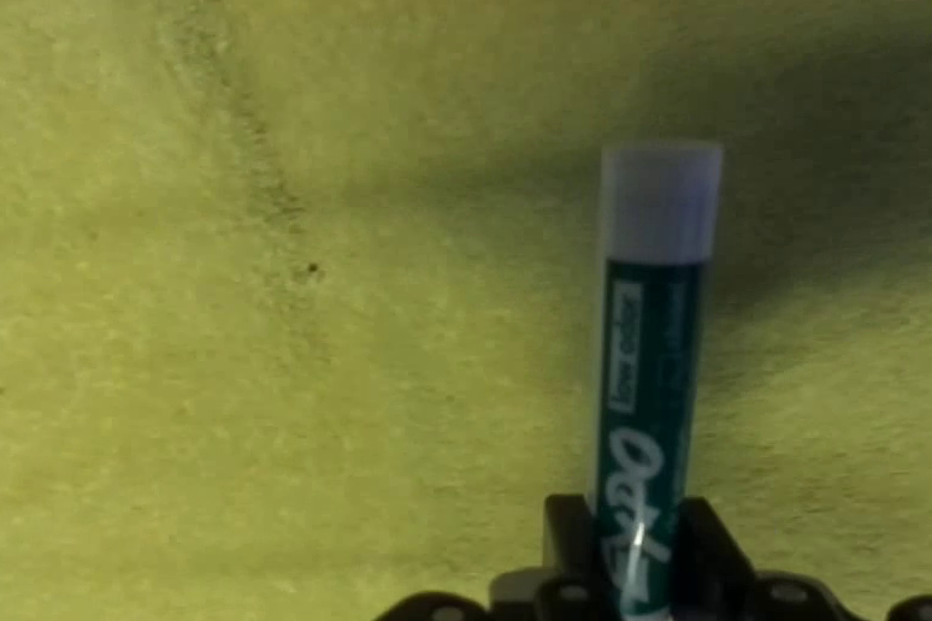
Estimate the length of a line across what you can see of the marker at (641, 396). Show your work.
Physical size ≈ 1.6 cm
Edge pixels: (599, 393), (694, 401)
Size in the image = √((694 - 599)² + (401 - 393)²) = 95 px
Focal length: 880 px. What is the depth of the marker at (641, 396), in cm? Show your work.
Distance = focal length × physical size / size in the image = 880 × 1.6 / 95 = 14.8 cm
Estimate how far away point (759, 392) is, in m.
0.20
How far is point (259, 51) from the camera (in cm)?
18.5
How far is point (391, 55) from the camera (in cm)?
18.2
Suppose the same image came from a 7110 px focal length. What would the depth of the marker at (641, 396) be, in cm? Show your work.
Distance = focal length × physical size / size in the image = 7110 × 1.6 / 95 = 119.7 cm
